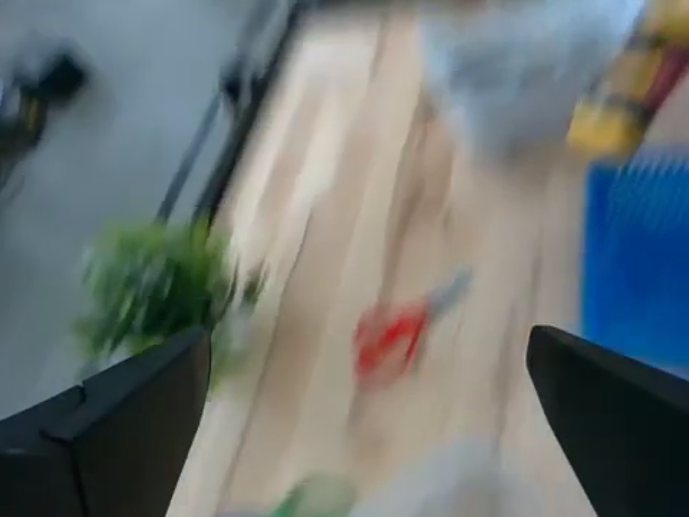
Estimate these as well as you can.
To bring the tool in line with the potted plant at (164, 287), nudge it left.
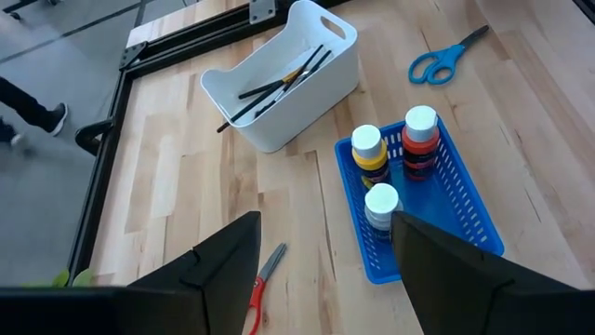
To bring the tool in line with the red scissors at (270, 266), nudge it left.
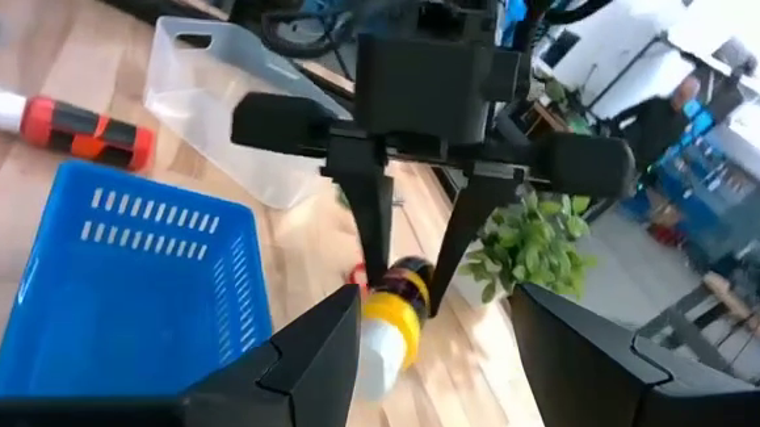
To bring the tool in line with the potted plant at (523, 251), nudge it right.
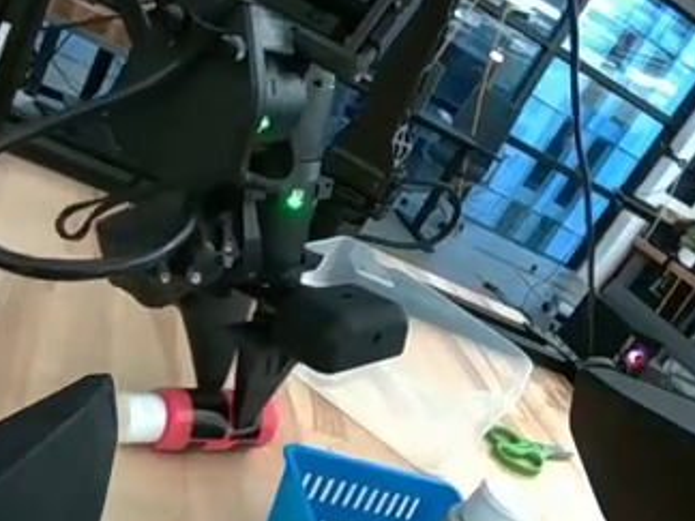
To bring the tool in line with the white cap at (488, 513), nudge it right.
